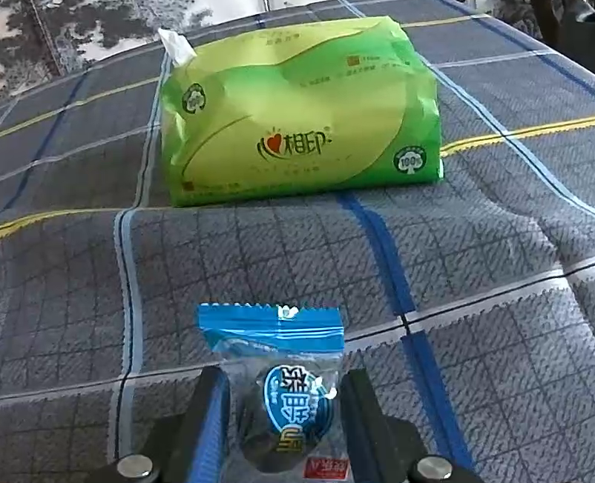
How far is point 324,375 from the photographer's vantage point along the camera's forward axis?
114mm

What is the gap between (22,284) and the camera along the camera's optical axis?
0.204m

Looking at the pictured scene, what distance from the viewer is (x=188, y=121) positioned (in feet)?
0.670

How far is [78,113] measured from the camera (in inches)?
14.68

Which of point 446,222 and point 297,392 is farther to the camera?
point 446,222

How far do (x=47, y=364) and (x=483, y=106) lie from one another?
28.3 centimetres

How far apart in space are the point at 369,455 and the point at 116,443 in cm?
10.0

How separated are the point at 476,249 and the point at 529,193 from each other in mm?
61

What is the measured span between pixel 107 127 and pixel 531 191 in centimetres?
30.2

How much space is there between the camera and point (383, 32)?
8.22 inches

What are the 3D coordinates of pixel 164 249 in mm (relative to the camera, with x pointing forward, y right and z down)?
(188, -57, 3)

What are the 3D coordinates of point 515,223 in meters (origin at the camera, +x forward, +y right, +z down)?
(0.168, 0.087, -0.008)

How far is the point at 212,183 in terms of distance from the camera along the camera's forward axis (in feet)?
0.680

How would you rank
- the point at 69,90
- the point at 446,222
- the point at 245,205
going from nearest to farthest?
1. the point at 446,222
2. the point at 245,205
3. the point at 69,90

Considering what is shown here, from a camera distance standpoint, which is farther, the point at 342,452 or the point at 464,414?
the point at 464,414

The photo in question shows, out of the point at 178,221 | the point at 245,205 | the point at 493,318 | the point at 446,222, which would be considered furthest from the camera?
the point at 245,205

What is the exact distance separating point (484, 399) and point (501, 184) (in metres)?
0.115

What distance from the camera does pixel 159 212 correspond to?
203mm

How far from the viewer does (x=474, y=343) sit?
5.74 inches

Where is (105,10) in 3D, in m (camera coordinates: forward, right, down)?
(0.834, -0.410, -0.508)

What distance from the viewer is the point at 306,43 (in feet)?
0.662

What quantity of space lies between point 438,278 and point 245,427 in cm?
9.3

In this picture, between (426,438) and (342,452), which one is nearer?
(342,452)
